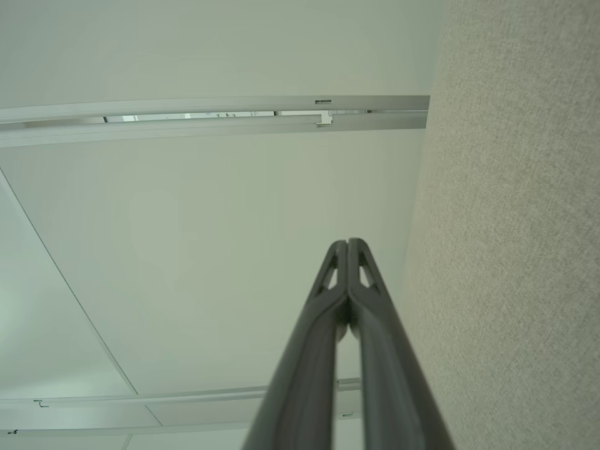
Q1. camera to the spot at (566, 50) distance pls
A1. 132 mm.

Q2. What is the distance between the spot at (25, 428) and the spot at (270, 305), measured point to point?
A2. 1163 mm.

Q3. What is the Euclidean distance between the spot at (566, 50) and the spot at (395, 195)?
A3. 588 mm.

